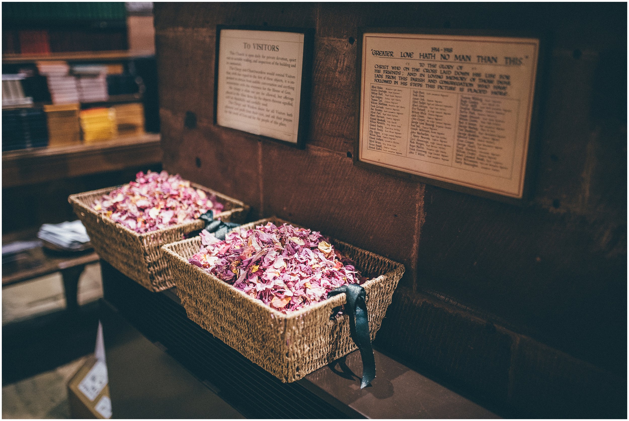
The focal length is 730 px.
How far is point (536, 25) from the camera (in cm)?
115.9
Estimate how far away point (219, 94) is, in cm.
179.5
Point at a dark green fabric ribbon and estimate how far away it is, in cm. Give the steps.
Location: (358, 326)
Opposite edges: (348, 285), (370, 381)
Span in the image = √((370 - 348)² + (381 - 285)²) = 98 px
True span ≈ 17.7 cm
Distance from the camera = focal length × true span / span in the image = 730 × 17.7 / 98 = 131.8 cm
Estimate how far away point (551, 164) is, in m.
1.181
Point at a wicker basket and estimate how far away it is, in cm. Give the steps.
Location: (272, 325)
Opposite edges: (183, 303), (381, 320)
Span in the image = √((381 - 183)² + (320 - 303)²) = 199 px
True span ≈ 35.9 cm
Distance from the camera = focal length × true span / span in the image = 730 × 35.9 / 199 = 131.7 cm
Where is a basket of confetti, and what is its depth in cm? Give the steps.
Location: (279, 293)
Opposite edges: (171, 272), (385, 308)
Span in the image = √((385 - 171)² + (308 - 272)²) = 217 px
True span ≈ 40.0 cm
Distance from the camera = focal length × true span / span in the image = 730 × 40.0 / 217 = 134.6 cm
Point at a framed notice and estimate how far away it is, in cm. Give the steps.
Location: (448, 109)
Opposite edges: (359, 78), (530, 137)
Span in the image = √((530 - 359)² + (137 - 78)²) = 181 px
True span ≈ 31.5 cm
Distance from the camera = focal length × true span / span in the image = 730 × 31.5 / 181 = 127.0 cm
